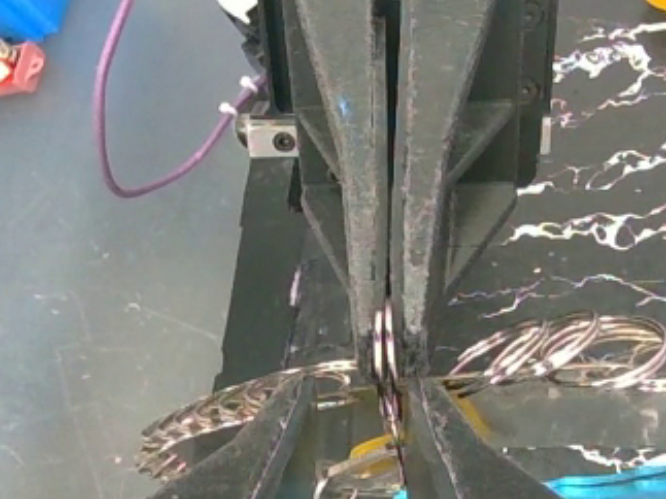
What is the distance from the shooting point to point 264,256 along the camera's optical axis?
0.635 metres

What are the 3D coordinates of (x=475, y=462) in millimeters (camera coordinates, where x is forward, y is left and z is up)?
(99, -18, -27)

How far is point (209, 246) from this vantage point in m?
0.663

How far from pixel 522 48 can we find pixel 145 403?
50.1 cm

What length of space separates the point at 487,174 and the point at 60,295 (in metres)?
0.579

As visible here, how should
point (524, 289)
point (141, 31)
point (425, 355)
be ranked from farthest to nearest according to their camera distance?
point (141, 31)
point (524, 289)
point (425, 355)

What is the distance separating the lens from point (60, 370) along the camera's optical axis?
0.669m

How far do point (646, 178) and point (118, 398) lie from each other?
42.2 cm

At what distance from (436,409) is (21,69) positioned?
0.822m

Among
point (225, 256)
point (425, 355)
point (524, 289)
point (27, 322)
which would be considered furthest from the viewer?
point (27, 322)

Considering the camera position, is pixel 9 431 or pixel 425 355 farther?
pixel 9 431

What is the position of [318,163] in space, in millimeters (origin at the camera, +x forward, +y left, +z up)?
(205, 4, 21)

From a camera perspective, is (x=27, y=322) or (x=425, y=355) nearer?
(x=425, y=355)

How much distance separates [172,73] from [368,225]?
66.8 cm

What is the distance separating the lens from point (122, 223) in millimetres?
714

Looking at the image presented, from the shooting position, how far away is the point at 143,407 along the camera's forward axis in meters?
0.618

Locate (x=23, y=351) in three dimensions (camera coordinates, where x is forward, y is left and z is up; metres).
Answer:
(0.694, 0.263, -0.087)

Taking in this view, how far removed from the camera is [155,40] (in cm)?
80.9

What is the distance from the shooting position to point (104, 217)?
72.7 centimetres

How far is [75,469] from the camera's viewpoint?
2.029ft

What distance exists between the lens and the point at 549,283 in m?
0.531

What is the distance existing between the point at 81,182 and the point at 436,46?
0.655 meters

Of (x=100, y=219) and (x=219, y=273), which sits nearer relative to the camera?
(x=219, y=273)
